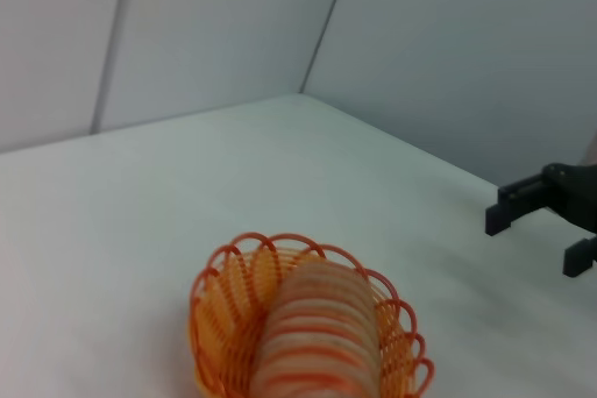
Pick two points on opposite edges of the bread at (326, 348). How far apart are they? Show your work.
True size ≈ 6.2 cm
Endpoints: (262, 335), (380, 359)
Size in pixels = √((380 - 262)² + (359 - 335)²) = 120 px
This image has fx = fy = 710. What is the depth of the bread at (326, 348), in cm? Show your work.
Depth = focal length · true size / size in pixels = 710 · 6.2 / 120 = 36.7 cm
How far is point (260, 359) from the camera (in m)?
0.355
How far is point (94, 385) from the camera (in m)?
0.358
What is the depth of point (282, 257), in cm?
45.2
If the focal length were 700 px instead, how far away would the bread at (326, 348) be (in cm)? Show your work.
Depth = focal length · true size / size in pixels = 700 · 6.2 / 120 = 36.2 cm
